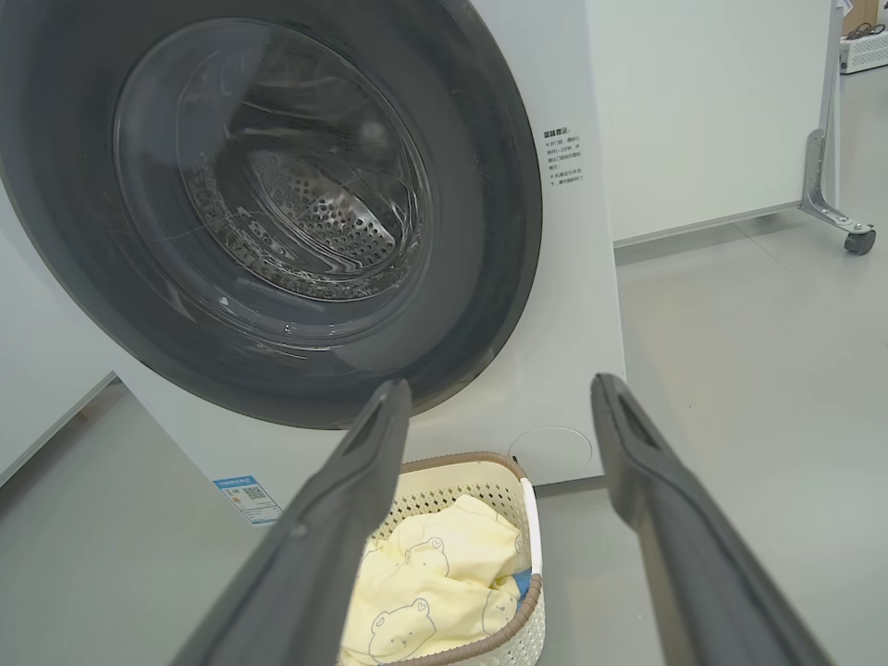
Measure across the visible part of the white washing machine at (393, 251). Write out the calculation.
Physical size ~ 58.5 cm
Edge pixels: (19, 251), (611, 251)
Size in pixels = 611 - 19 = 592 px
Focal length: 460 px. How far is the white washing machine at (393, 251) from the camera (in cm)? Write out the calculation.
Distance from the camera = focal length * physical size / size in pixels = 460 * 58.5 / 592 = 45.5 cm
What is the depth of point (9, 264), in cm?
100.0
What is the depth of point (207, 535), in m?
0.732
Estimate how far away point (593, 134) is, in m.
0.381
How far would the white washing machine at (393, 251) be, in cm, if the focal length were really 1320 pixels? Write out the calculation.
Distance from the camera = focal length * physical size / size in pixels = 1320 * 58.5 / 592 = 130.4 cm
